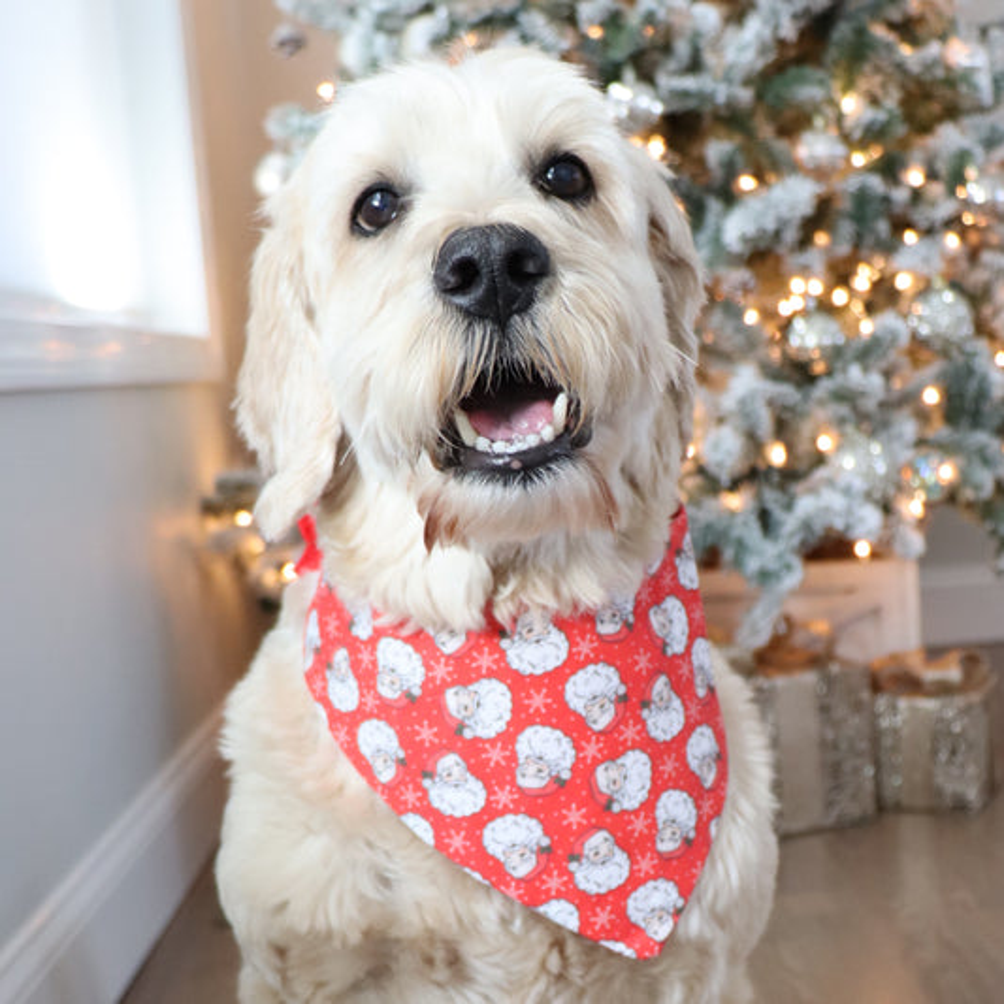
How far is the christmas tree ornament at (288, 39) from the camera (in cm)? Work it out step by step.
Edges: (275, 29), (303, 49)
True size ~ 7.0 cm
Size in the image = sqrt((303 - 275)**2 + (49 - 29)**2) = 34 px
Focal length ~ 1100 px
Depth = focal length * true size / size in the image = 1100 * 7.0 / 34 = 226.5 cm
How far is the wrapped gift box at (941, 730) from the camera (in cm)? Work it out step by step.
Edges: (921, 649), (921, 811)
True size ~ 32.6 cm
Size in the image = 811 - 649 = 162 px
Depth = focal length * true size / size in the image = 1100 * 32.6 / 162 = 221.4 cm
